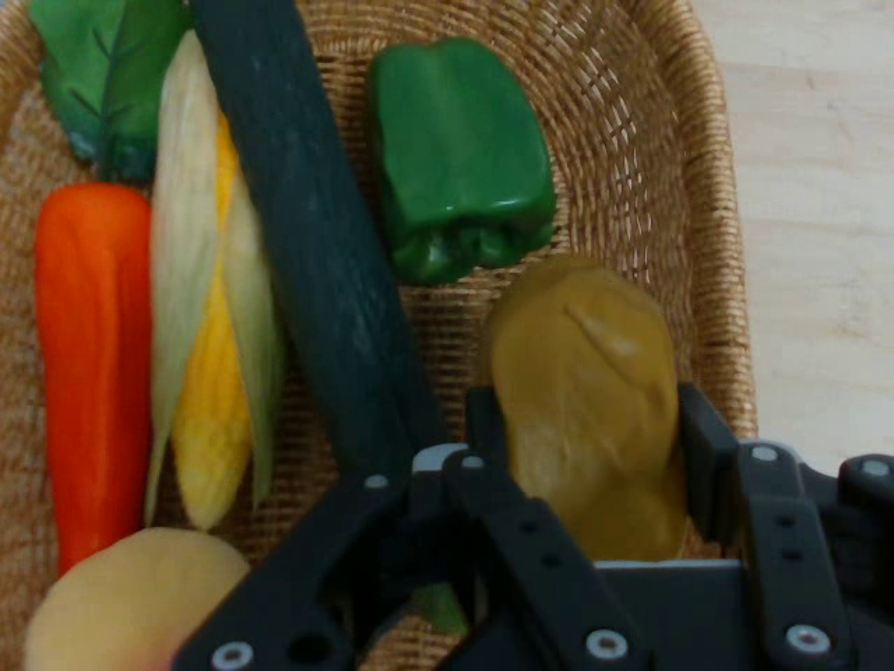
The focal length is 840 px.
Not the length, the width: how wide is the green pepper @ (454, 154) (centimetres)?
approx. 5.9 cm
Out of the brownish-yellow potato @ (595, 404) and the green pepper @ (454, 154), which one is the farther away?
the green pepper
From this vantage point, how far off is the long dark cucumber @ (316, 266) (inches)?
approx. 10.7 in
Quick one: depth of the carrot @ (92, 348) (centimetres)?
approx. 29.3 cm
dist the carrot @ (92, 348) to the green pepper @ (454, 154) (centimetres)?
approx. 14.1 cm
